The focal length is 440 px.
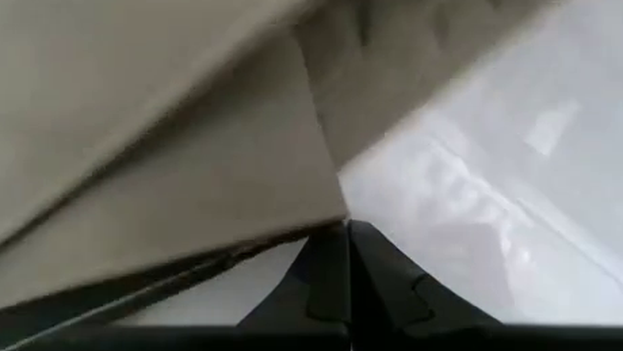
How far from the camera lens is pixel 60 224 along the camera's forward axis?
0.119 meters

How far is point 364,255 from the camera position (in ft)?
0.269

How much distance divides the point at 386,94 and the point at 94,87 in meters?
0.086

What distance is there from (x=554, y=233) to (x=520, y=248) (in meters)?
0.012

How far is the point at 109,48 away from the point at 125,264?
0.063 metres

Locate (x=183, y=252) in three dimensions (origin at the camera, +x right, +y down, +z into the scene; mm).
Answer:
(-35, 21, 117)

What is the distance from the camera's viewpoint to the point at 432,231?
128 mm

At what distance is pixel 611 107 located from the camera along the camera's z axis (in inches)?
5.45

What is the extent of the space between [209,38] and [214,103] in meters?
0.020

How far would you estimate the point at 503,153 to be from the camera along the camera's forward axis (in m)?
0.134

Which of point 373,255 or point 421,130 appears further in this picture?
point 421,130

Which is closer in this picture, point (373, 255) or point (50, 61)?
point (373, 255)

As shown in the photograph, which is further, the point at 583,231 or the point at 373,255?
the point at 583,231

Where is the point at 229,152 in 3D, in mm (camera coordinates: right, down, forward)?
(-23, -6, 121)

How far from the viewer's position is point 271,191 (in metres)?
0.119

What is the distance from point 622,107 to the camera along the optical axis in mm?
139

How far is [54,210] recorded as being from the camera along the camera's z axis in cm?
12.0

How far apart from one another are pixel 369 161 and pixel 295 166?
24mm

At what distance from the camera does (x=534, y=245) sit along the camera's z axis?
131mm

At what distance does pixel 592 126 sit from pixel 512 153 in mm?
28

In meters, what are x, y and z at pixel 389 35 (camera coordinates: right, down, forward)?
(0.024, -0.043, 0.132)
